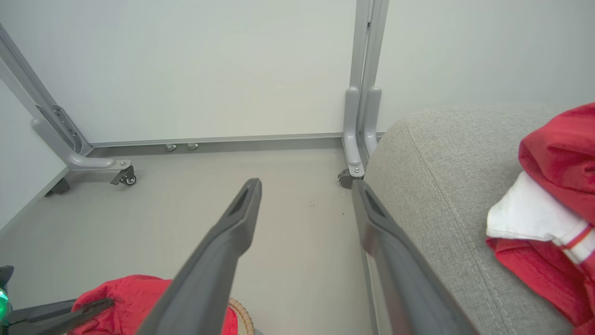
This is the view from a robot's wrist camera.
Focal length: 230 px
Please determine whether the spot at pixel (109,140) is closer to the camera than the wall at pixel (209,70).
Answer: no
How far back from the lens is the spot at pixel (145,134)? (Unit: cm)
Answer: 79.5 cm
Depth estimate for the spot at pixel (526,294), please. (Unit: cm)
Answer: 15.4 cm
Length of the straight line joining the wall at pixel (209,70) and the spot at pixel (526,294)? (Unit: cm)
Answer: 74.2 cm
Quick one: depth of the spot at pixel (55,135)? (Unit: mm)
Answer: 654 mm
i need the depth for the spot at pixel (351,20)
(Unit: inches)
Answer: 22.3 in
